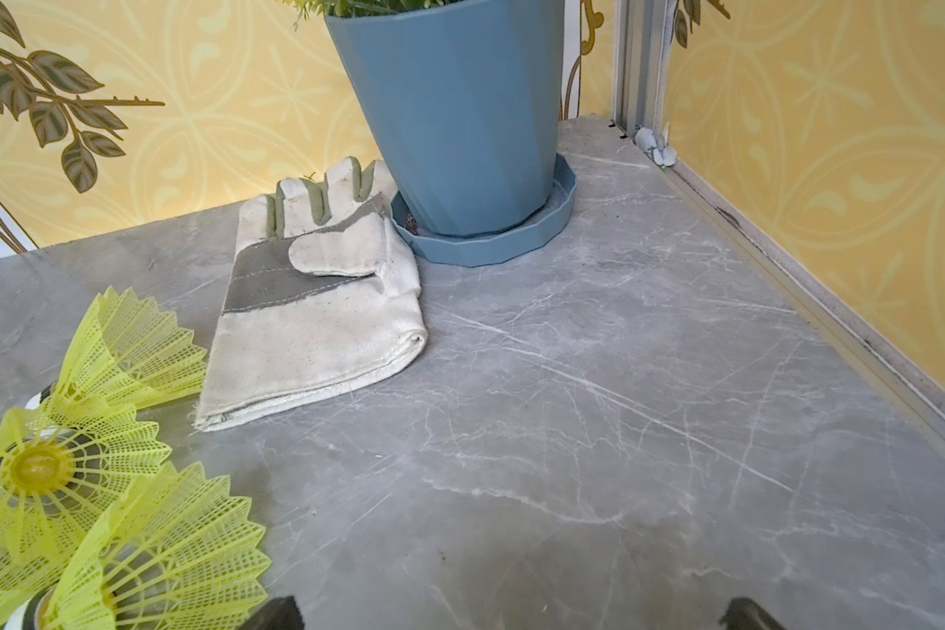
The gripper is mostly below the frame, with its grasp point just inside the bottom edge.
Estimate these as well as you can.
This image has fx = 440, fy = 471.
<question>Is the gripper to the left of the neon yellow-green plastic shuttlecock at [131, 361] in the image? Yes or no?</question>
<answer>No.</answer>
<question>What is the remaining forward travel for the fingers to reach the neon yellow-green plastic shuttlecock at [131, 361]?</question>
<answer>13.8 cm.</answer>
